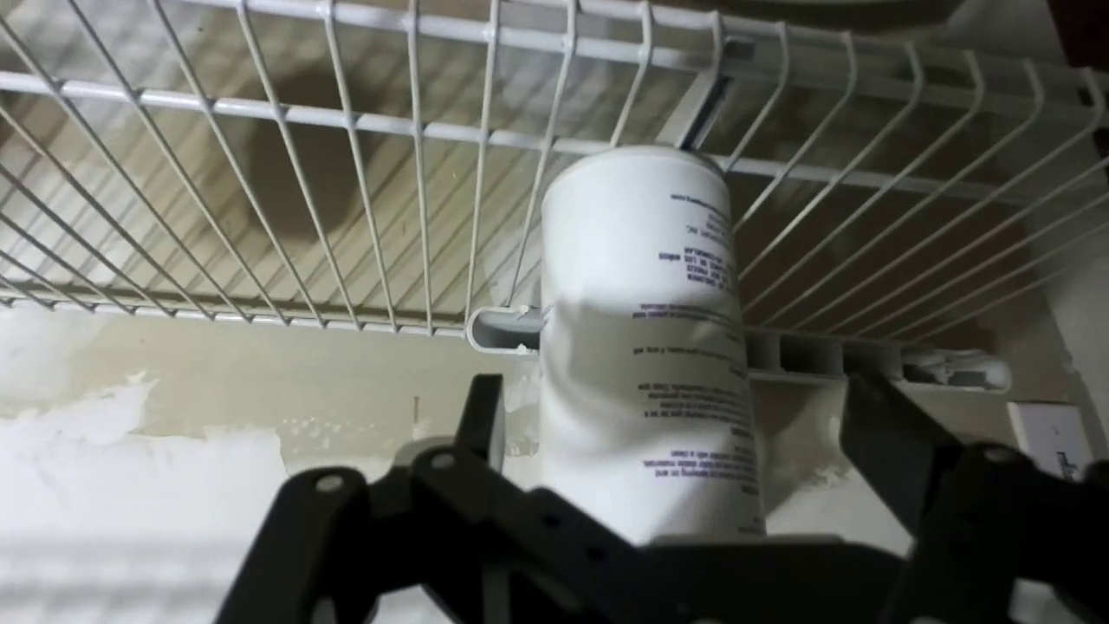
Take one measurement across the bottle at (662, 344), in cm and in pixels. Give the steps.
True size ≈ 7.6 cm
Endpoints: (539, 354), (744, 339)
Apparent size = √((744 - 539)² + (354 - 339)²) = 206 px
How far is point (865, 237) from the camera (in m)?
0.323
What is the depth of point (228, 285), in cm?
40.3
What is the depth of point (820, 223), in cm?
31.0
